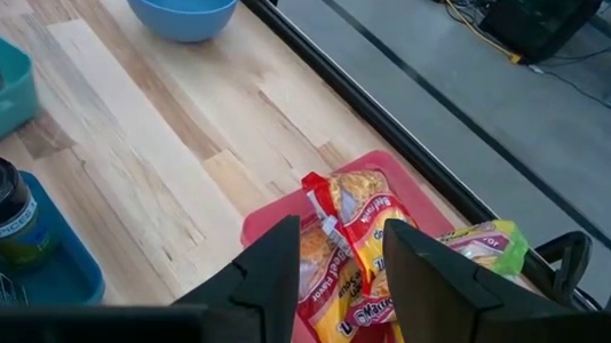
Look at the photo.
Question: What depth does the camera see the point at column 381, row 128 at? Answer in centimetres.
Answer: 50.4

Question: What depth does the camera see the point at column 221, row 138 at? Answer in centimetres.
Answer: 43.6

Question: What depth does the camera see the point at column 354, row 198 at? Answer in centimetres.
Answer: 33.3

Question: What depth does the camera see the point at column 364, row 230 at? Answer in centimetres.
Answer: 32.1

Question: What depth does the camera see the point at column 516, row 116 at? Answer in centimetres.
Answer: 214.2

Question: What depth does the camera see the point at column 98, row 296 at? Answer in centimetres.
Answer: 26.9

